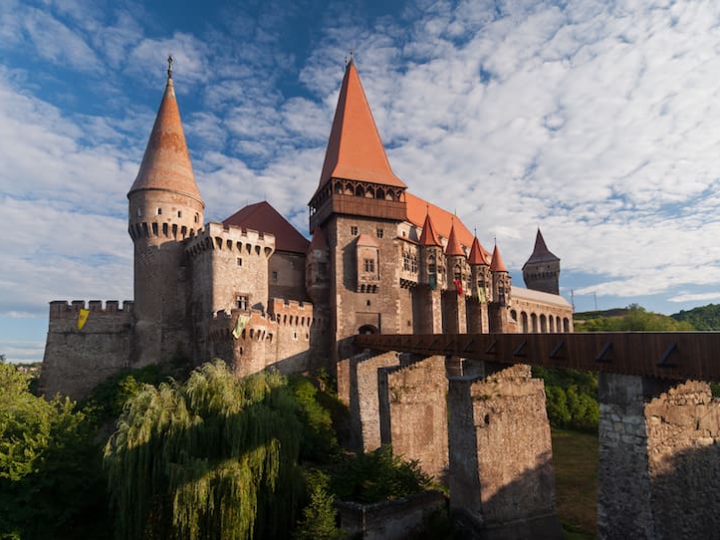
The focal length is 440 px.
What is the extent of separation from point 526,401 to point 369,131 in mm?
27509

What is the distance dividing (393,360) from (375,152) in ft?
57.8

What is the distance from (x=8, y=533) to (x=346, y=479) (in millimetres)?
10770

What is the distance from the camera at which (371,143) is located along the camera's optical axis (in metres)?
36.0

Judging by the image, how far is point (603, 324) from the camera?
2530 inches

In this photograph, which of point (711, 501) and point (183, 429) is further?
point (183, 429)

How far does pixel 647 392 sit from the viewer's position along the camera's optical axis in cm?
916

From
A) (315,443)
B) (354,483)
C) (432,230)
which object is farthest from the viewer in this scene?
(432,230)

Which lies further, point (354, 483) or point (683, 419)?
point (354, 483)

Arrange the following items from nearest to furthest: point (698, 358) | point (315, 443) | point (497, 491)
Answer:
point (698, 358)
point (497, 491)
point (315, 443)

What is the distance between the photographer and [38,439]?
53.0ft

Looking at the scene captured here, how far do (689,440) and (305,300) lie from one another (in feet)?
85.2

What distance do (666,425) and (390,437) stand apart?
41.3ft

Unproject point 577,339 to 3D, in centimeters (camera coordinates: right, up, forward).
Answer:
(567, -181, 1126)

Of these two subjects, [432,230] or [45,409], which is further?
[432,230]

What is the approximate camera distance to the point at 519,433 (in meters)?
14.3

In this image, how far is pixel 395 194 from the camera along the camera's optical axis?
112ft

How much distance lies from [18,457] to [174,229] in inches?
629

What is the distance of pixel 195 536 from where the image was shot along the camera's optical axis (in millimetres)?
12660

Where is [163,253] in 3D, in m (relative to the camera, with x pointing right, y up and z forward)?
(-12.45, 1.04, 28.23)

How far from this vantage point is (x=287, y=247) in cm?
3306

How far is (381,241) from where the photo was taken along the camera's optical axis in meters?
33.0

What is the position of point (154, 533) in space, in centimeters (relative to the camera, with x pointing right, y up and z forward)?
(-604, -777, 1310)
